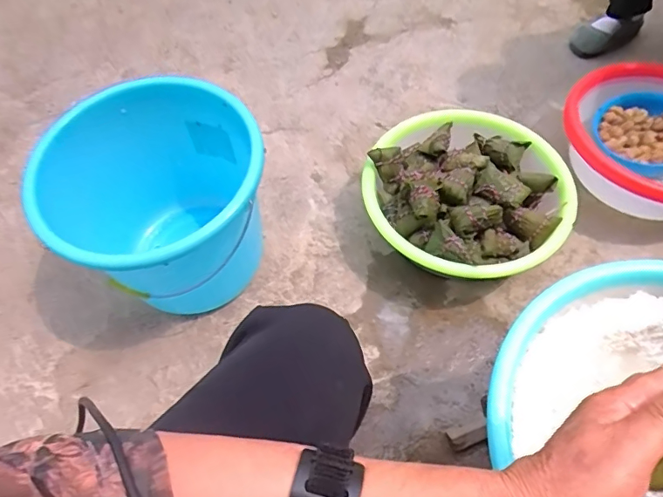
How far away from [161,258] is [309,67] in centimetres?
78.5

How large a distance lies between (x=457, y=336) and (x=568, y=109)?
1.694 ft

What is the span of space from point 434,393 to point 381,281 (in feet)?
0.743

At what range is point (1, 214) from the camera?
3.426ft

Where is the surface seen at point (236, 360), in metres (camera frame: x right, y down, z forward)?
(-0.067, 0.079, 0.342)

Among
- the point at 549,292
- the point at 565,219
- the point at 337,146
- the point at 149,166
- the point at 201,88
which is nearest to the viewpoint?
the point at 549,292

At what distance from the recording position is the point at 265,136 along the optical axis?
1118 millimetres

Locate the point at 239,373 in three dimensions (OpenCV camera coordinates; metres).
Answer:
(-0.063, 0.086, 0.333)

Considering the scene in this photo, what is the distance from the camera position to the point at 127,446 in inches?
10.20

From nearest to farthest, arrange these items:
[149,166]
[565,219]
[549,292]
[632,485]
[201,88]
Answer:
[632,485], [549,292], [201,88], [565,219], [149,166]

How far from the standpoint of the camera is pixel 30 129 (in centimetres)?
130.3

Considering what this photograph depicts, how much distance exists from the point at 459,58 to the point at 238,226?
81.5cm

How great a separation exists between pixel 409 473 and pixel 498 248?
626 mm

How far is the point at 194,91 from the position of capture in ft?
2.501

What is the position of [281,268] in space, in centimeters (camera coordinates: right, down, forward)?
(-9.7, 3.8, 94.2)

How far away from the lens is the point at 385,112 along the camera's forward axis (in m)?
1.114

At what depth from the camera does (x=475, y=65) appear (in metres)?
1.179

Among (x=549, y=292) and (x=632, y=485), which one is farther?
(x=549, y=292)

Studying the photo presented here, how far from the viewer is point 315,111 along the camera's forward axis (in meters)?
1.177

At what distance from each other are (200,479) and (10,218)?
1008mm

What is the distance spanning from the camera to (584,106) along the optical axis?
980 millimetres

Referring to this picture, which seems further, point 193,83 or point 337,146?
point 337,146

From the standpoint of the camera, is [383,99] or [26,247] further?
[383,99]
